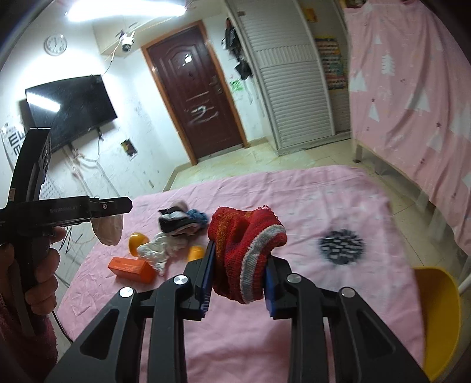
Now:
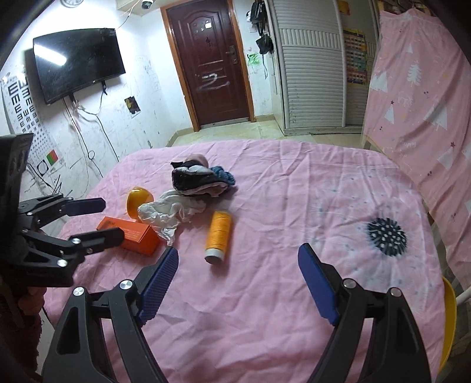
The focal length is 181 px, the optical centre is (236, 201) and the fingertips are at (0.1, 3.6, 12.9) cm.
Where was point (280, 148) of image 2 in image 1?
[248, 182]
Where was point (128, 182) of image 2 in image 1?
[130, 227]
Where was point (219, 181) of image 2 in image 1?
[191, 223]
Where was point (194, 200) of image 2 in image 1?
[177, 239]
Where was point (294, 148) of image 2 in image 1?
[259, 181]
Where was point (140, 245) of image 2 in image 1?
[141, 276]
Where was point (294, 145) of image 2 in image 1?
[259, 178]
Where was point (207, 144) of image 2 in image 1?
[192, 186]
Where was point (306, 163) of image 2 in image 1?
[269, 192]
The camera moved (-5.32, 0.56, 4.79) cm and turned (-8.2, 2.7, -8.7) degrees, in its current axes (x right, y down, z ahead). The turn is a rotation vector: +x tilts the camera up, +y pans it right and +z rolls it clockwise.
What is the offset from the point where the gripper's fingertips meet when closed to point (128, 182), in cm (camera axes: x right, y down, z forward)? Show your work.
Match in image 1: (130, 227)
Lens distortion: too large to triangulate
Depth by eye ≈ 28.5 cm
Right of the camera ≈ -19.7 cm
Down from the camera ≈ -3.4 cm
Offset = (right, down, depth) − fingertips = (-19.7, -3.4, 28.5) − (0.1, 3.6, 12.9) = (-19.8, -7.0, 15.6) cm
Between the fingers? no
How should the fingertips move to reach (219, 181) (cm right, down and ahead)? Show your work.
Match in image 1: (191, 223)
Lens distortion: small
Without the rotation = (191, 223) rotated by (8.2, -2.7, 8.7) degrees = (181, 189)
Parallax in x = 181 − 219 = -38 px
Pixels from centre = 181 − 236 = -55 px
Depth = (focal length × move right − pixels from centre × move ahead) ÷ parallax = (181 × (-5.32) − (-55) × 4.79) ÷ (-38) = (-962.92 − (-263.45)) ÷ (-38) = -699.47 ÷ (-38) = 18.4 cm
Right of the camera = (x − centre x) × depth ÷ focal length = (219 − 236) × 18.4 ÷ 181 = -1.7 cm
Down from the camera = (y − centre y) × depth ÷ focal length = (181 − 201) × 18.4 ÷ 181 = -2.0 cm
Offset = (right, down, depth) − fingertips = (-1.7, -2.0, 18.4) − (0.1, 3.6, 12.9) = (-1.8, -5.6, 5.5) cm
Between the fingers? no
